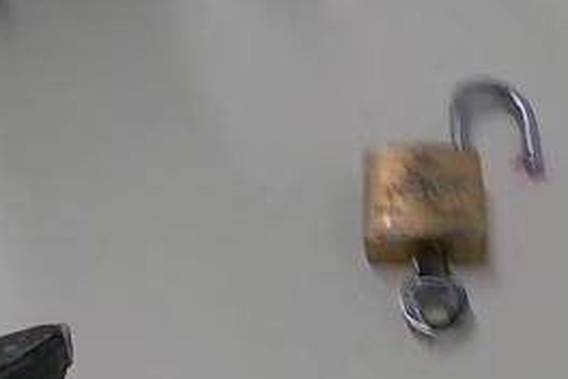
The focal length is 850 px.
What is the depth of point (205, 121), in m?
0.194
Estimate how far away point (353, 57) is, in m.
0.202
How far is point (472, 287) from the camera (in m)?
0.168
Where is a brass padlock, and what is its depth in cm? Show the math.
Position in the image: (424, 186)
Opposite edges: (366, 154), (484, 220)
Apparent size = √((484 − 366)² + (220 − 154)²) = 135 px
Physical size ≈ 2.8 cm
Distance from the camera = focal length × physical size / apparent size = 850 × 2.8 / 135 = 17.6 cm
